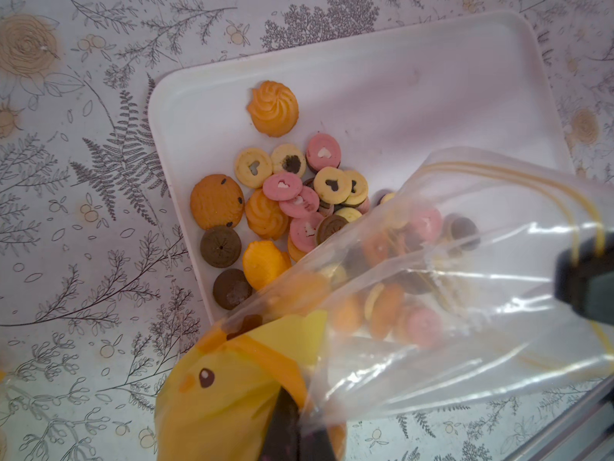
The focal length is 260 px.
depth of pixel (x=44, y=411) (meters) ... 0.169
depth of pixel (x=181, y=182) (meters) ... 0.198
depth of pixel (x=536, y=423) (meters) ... 0.256
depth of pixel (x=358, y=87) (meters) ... 0.238
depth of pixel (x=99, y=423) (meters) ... 0.175
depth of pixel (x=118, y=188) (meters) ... 0.191
